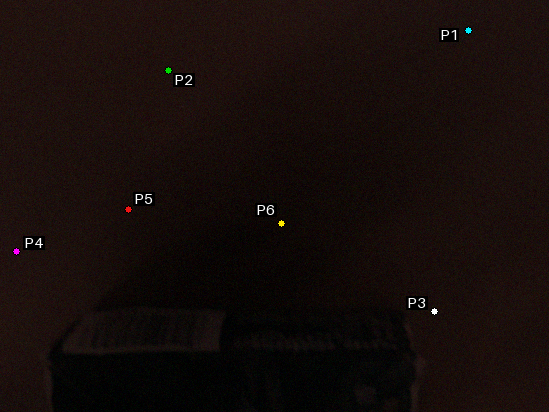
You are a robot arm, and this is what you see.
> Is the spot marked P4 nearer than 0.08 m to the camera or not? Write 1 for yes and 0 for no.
0
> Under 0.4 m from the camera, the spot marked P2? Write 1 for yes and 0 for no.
1
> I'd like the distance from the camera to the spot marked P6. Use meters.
0.168
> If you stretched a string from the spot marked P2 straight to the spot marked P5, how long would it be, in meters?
0.032
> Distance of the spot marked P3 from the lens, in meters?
0.172
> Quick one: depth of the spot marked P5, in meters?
0.168
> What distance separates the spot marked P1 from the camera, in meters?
0.154
